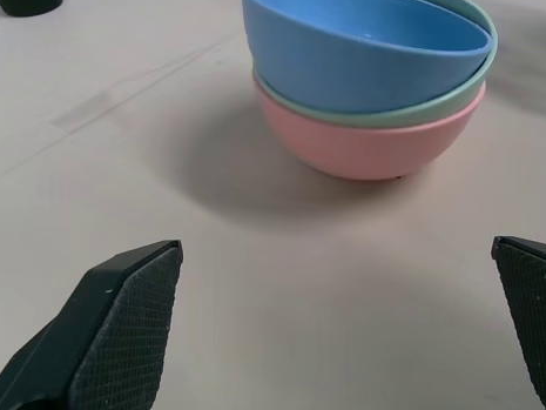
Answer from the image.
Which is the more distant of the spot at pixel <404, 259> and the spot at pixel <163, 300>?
The spot at pixel <404, 259>
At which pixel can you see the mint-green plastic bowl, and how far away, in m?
<442, 107>, 0.221m
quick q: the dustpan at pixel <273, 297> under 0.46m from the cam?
The camera can't see the dustpan from here.
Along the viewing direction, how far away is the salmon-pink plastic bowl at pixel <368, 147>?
About 0.236m
